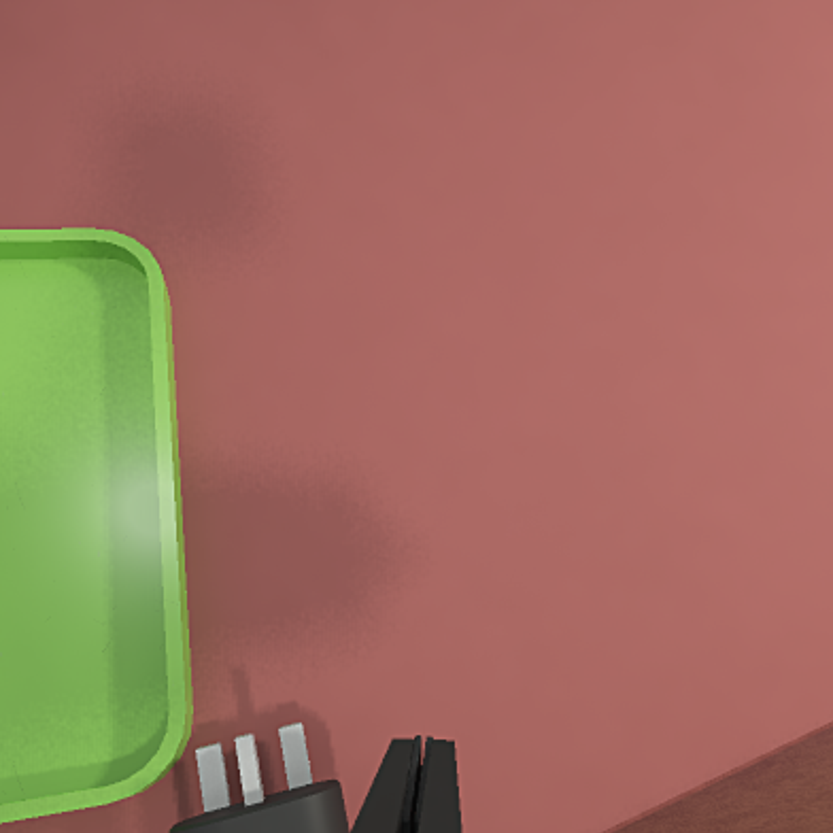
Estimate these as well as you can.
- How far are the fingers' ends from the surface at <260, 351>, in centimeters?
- 16.4 cm
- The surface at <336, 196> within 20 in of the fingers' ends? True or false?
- true
